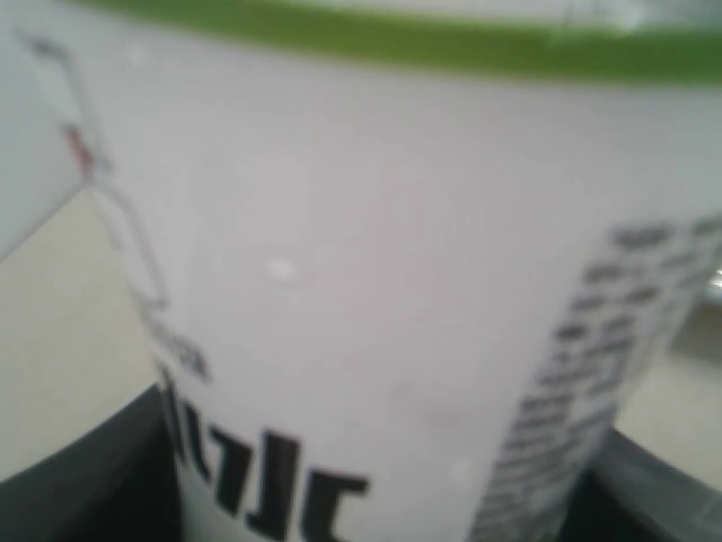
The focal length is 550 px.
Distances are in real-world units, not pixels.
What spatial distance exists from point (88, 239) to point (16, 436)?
0.115 m

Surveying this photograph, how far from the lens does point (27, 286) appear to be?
0.285 meters

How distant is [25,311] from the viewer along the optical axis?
271mm

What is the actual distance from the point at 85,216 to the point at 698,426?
0.307 m

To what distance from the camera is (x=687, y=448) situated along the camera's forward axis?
0.144 metres

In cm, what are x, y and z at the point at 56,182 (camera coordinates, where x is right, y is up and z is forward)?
(-17.9, 3.8, 33.2)

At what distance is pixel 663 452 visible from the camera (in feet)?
0.476

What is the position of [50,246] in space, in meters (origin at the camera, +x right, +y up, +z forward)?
(-0.169, 0.000, 0.306)

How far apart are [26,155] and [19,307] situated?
92 mm

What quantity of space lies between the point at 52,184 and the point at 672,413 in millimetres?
330

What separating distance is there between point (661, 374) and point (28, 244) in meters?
0.315

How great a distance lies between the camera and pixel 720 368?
6.11 inches

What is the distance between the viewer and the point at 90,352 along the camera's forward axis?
0.778 feet

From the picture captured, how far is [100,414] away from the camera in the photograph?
0.211m

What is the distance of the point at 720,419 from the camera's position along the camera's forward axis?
14.6 centimetres

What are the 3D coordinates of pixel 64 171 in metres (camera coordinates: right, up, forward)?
(-0.175, 0.045, 0.334)

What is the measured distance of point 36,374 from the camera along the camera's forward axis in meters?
0.236

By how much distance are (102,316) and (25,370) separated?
37 mm
